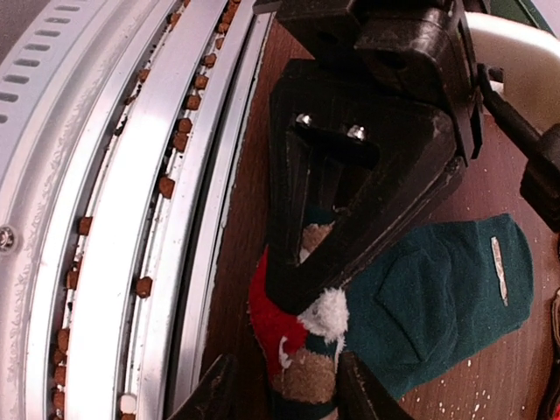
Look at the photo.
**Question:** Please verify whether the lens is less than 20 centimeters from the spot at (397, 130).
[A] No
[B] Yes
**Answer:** [B] Yes

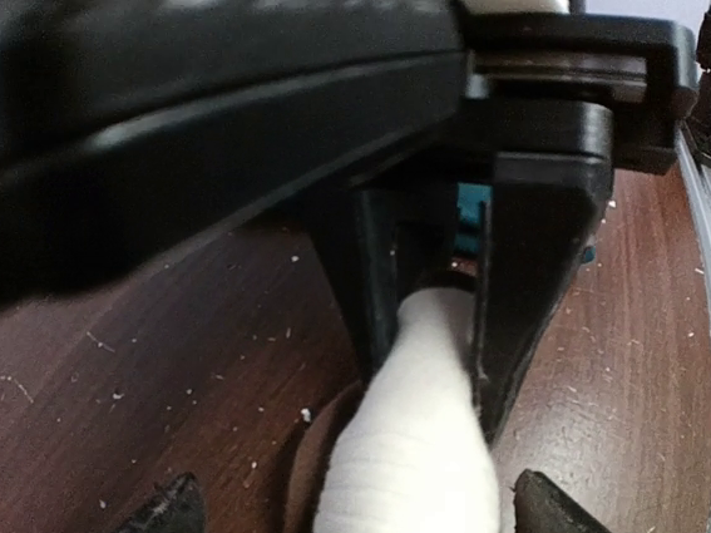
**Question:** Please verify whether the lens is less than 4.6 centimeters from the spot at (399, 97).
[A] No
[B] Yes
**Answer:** [B] Yes

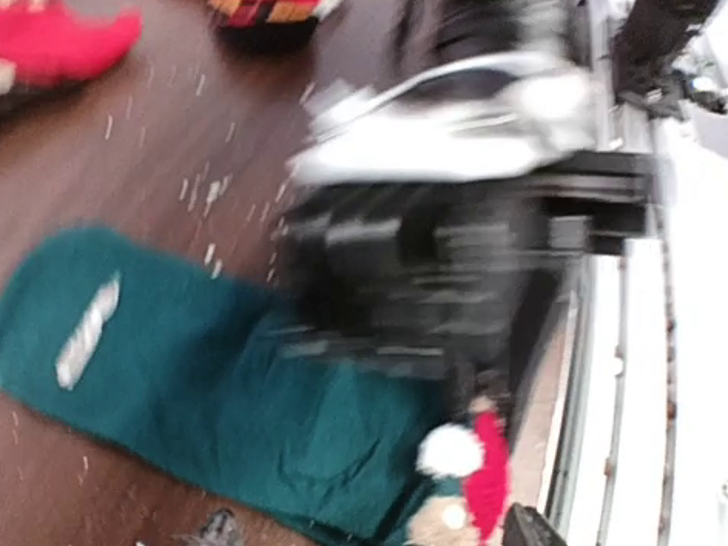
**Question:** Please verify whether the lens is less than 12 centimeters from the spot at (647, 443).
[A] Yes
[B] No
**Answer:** [B] No

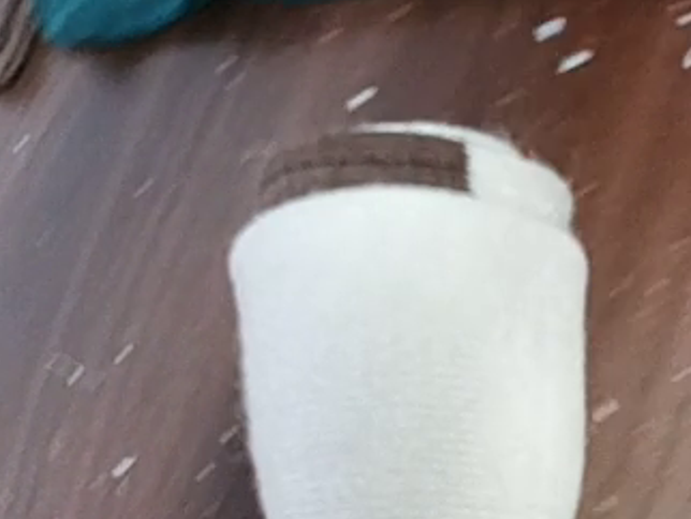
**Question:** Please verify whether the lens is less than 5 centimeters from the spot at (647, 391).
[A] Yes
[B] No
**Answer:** [B] No

